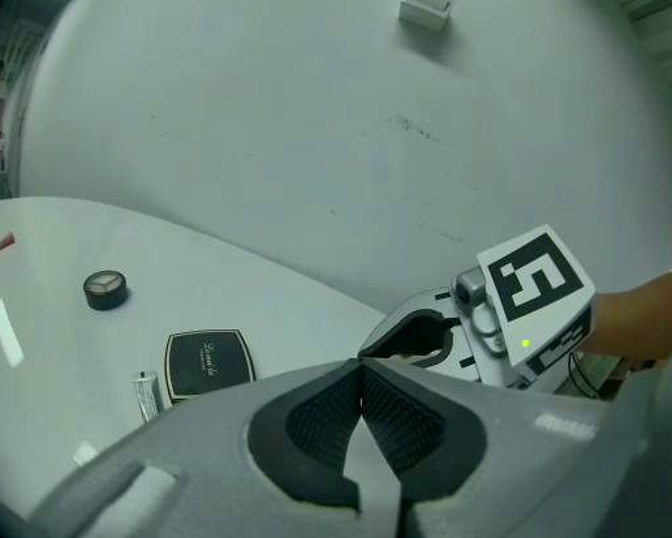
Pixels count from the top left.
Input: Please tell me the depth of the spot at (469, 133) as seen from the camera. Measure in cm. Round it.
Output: 26 cm
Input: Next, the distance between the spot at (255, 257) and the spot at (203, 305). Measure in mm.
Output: 166 mm
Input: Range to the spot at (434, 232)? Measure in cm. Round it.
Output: 33 cm
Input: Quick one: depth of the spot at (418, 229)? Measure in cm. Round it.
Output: 33 cm
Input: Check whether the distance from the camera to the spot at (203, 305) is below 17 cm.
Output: no
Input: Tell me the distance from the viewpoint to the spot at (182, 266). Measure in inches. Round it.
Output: 10 in
